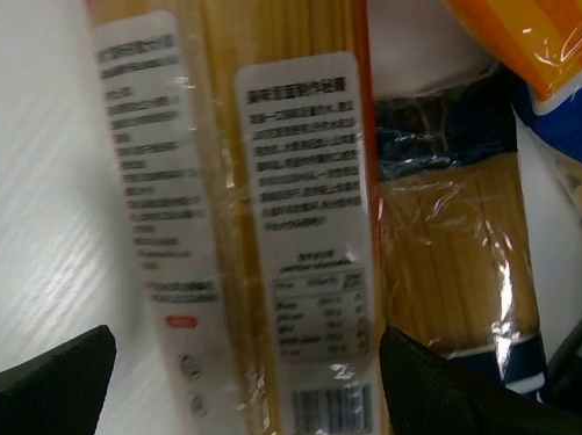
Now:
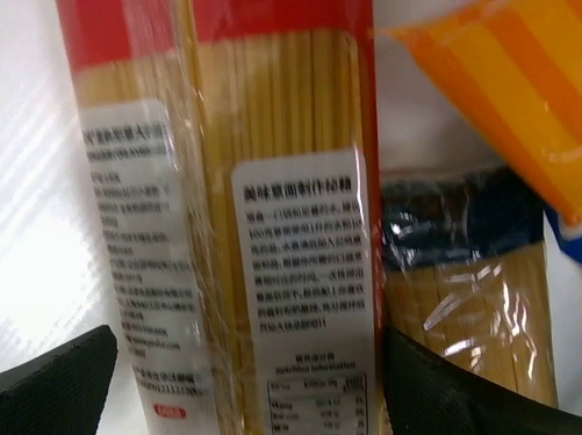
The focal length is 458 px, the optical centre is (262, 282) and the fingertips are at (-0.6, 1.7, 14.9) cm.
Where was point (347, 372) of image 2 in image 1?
[347, 269]
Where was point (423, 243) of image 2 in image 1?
[406, 153]
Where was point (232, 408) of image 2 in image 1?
[241, 313]
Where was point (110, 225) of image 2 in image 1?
[123, 142]
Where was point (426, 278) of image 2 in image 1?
[411, 187]
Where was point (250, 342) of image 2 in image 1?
[255, 242]
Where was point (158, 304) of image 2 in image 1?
[169, 214]
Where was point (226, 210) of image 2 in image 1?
[230, 113]
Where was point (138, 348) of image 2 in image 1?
[151, 262]
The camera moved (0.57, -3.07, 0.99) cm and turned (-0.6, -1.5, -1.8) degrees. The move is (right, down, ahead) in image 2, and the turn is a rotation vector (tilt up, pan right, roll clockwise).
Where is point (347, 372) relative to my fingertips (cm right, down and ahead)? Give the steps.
Match in image 1: (347, 269)
Lens distortion: small
Corrected for the turn = (347, 269) rotated by (0.6, 1.5, 1.8) degrees = (360, 267)
Disparity in y = 267 - 372 = -105 px
Pixels from centre = 267 - 282 = -15 px
Depth = (focal length * move down - pixels from centre * move ahead) / disparity = (458 * (-3.07) - (-15) * 0.99) / (-105) = (-1406.06 - (-14.85)) / (-105) = -1391.21 / (-105) = 13.2 cm
Right of the camera = (x - centre x) * depth / focal length = (347 - 262) * 13.2 / 458 = 2.4 cm
Down from the camera = (y - centre y) * depth / focal length = (372 - 282) * 13.2 / 458 = 2.6 cm
From the fingertips = (right, down, depth) - fingertips = (2.4, 2.6, 13.2) - (-0.6, 1.7, 14.9) = (3.0, 0.9, -1.7) cm
Would closing now pinch that exact spot? maybe
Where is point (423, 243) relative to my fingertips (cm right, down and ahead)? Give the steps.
Match in image 1: (406, 153)
Lens distortion: small
Corrected for the turn = (406, 153) rotated by (0.6, 1.5, 1.8) degrees = (424, 151)
Disparity in y = 151 - 243 = -92 px
Pixels from centre = 151 - 282 = -131 px
Depth = (focal length * move down - pixels from centre * move ahead) / disparity = (458 * (-3.07) - (-131) * 0.99) / (-92) = (-1406.06 - (-129.69)) / (-92) = -1276.37 / (-92) = 13.9 cm
Right of the camera = (x - centre x) * depth / focal length = (423 - 262) * 13.9 / 458 = 4.9 cm
Down from the camera = (y - centre y) * depth / focal length = (243 - 282) * 13.9 / 458 = -1.2 cm
From the fingertips = (right, down, depth) - fingertips = (4.9, -1.2, 13.9) - (-0.6, 1.7, 14.9) = (5.5, -2.9, -1.0) cm
Would closing now pinch that exact spot? no
